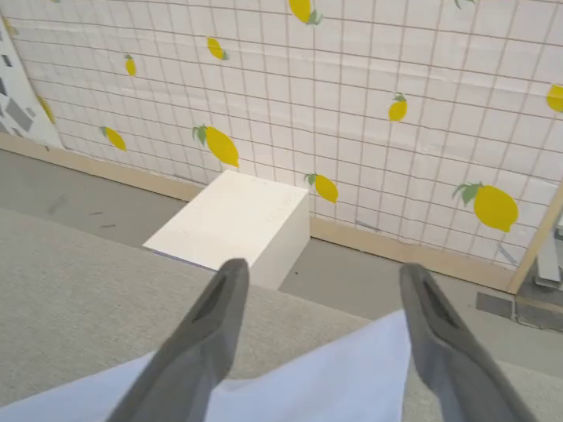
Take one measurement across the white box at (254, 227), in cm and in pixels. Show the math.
True size ≈ 27.8 cm
Edges: (185, 205), (305, 244)
Size in pixels = √((305 − 185)² + (244 − 205)²) = 126 px
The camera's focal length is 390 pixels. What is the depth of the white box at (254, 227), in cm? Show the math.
Distance from the camera = focal length × true size / size in pixels = 390 × 27.8 / 126 = 86.0 cm
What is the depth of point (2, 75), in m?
1.039
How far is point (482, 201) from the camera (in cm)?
71.0
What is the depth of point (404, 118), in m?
0.676
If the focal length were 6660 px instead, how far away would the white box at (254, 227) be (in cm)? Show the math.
Distance from the camera = focal length × true size / size in pixels = 6660 × 27.8 / 126 = 1469.4 cm
